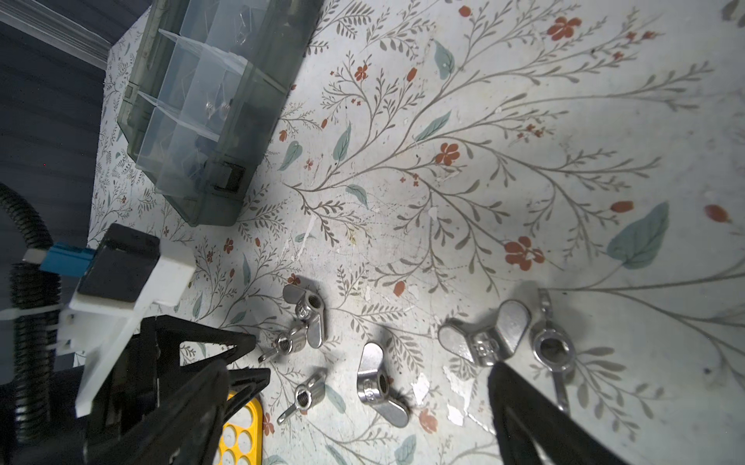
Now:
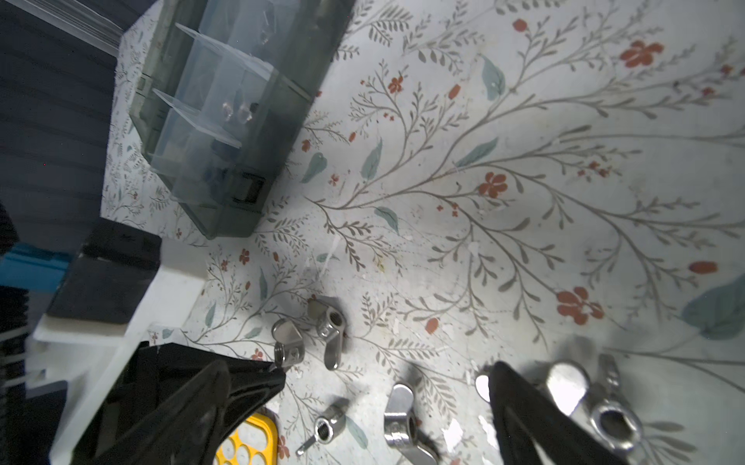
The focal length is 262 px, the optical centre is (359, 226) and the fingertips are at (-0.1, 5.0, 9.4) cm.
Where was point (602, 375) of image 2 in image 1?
[539, 307]
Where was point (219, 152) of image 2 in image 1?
[202, 148]
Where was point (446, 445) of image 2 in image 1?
[415, 398]
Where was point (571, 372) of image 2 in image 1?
[514, 309]
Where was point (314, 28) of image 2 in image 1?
[286, 25]
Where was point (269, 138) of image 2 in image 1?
[249, 130]
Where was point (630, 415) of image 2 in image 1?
[564, 339]
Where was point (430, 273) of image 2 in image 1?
[396, 240]
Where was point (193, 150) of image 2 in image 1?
[177, 148]
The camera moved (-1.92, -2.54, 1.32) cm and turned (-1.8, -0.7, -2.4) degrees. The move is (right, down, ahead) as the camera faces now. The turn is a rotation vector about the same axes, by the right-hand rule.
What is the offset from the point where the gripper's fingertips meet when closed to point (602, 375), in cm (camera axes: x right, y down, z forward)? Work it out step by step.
Match in image 1: (539, 307)
Lens distortion: small
Corrected for the turn = (539, 307) rotated by (1.8, 0.7, 2.4) degrees = (539, 306)
Parallax in y = 306 - 375 = -69 px
Pixels from centre = 306 - 226 = 80 px
Depth = (focal length * move down - pixels from centre * move ahead) / parallax = (262 * (-2.54) - 80 * 1.32) / (-69) = (-665.48 - 105.6) / (-69) = -771.08 / (-69) = 11.2 cm
Right of the camera: about 10.5 cm
Down from the camera: about 6.0 cm
Offset = (right, down, depth) - fingertips = (10.5, 6.0, 11.2) - (-0.1, 5.0, 9.4) = (10.6, 1.0, 1.8) cm
Would the fingertips close on that exact spot? no
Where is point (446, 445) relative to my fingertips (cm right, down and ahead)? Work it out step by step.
Match in image 1: (415, 398)
Lens distortion: small
Corrected for the turn = (415, 398) rotated by (1.8, 0.7, 2.4) degrees = (410, 389)
Parallax in y = 389 - 445 = -56 px
Pixels from centre = 389 - 226 = 163 px
Depth = (focal length * move down - pixels from centre * move ahead) / parallax = (262 * (-2.54) - 163 * 1.32) / (-56) = (-665.48 - 215.16) / (-56) = -880.64 / (-56) = 15.7 cm
Right of the camera: about 5.3 cm
Down from the camera: about 12.4 cm
Offset = (right, down, depth) - fingertips = (5.3, 12.4, 15.7) - (-0.1, 5.0, 9.4) = (5.4, 7.4, 6.3) cm
Would the fingertips close on that exact spot? no
